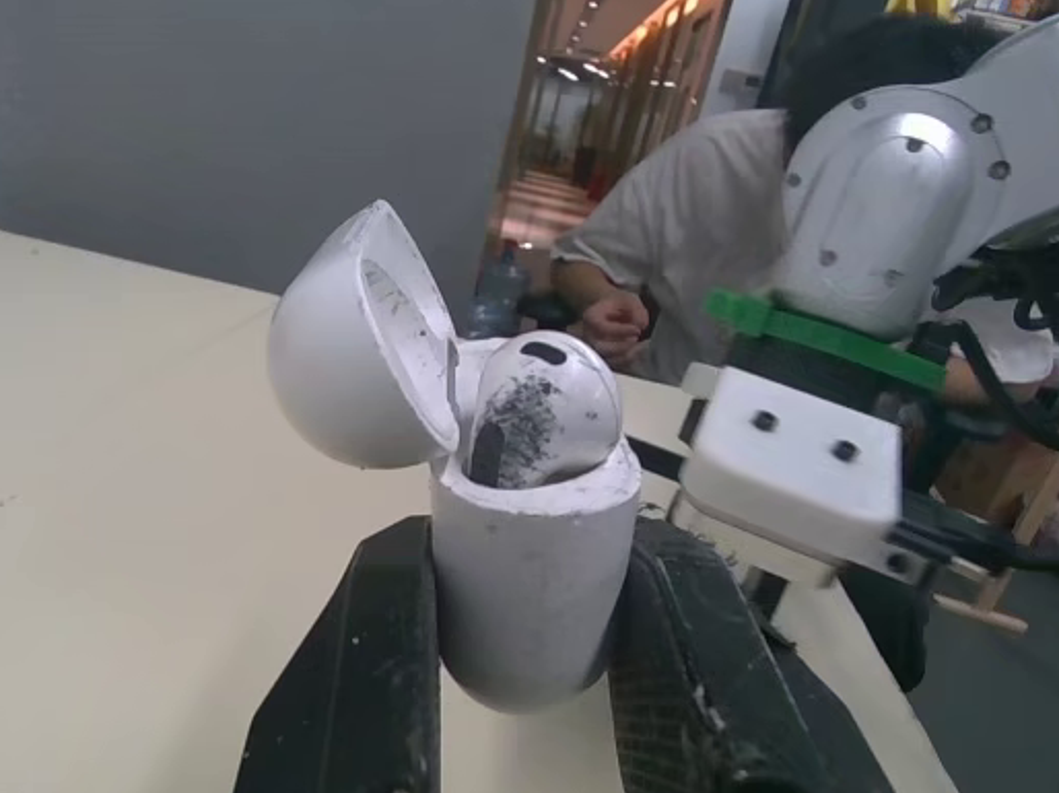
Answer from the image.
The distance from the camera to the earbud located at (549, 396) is 7 centimetres.
